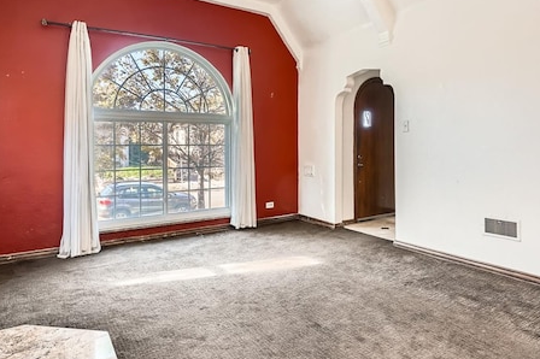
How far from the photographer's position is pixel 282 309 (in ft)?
9.71

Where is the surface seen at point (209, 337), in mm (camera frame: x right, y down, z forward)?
(-373, 1000, 2584)

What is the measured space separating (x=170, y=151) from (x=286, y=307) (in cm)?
305

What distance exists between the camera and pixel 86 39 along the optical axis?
449 centimetres

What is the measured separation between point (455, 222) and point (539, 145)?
1166mm

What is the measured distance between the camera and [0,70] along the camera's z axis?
4.27 meters

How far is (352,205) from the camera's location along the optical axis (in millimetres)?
5857

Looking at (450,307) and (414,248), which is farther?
(414,248)

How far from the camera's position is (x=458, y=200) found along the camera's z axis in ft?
12.8

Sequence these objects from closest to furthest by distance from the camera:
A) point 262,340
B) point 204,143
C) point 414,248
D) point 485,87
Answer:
point 262,340
point 485,87
point 414,248
point 204,143

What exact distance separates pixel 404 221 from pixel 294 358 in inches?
107

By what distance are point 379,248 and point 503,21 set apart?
2.76m

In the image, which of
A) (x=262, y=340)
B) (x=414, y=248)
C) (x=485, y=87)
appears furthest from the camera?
(x=414, y=248)

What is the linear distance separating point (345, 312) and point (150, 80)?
3.83 metres

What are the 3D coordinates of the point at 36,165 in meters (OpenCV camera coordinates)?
(-2.53, -0.17, 4.52)

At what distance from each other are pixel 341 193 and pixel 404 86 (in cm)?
194

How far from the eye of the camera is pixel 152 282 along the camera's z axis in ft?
12.0

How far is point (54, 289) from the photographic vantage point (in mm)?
3555

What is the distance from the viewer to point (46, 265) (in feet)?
14.1

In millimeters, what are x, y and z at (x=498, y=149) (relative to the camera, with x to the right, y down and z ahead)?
(2212, -284, 3493)

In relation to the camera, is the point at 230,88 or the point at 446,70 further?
the point at 230,88

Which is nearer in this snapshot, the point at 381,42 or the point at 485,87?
the point at 485,87

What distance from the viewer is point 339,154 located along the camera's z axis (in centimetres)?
560
